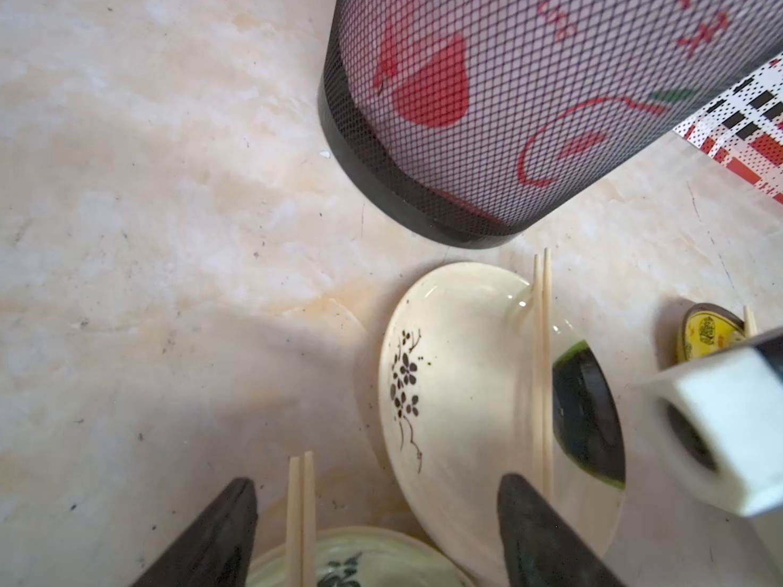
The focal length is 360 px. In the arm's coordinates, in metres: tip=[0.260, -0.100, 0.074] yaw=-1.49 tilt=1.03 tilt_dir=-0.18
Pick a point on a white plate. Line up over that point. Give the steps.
White plate: pixel (456, 414)
Where the gripper would land: (314, 498)
Error right in the picture ≈ 0.070 m
Error up in the picture ≈ 0.036 m
Picture right, in the arm's axes = (cos(yaw), sin(yaw)) = (cos(-1.49), sin(-1.49)) = (0.081, -0.997)
Picture up, in the arm's axes = (-sin(yaw), cos(yaw)) = (0.997, 0.081)
Move = error right * picture right + error up * picture up = 0.070 * (0.081, -0.997) + 0.036 * (0.997, 0.081) = (0.042, -0.067) m
New position = tip + move = (0.260, -0.100) + (0.042, -0.067) = (0.302, -0.167) m
Length of the move = sqrt(0.042^2 + (-0.067)^2) = 0.079 m
Lined up before moving (within 0.02 m)? 0.079 >= 0.02, so no
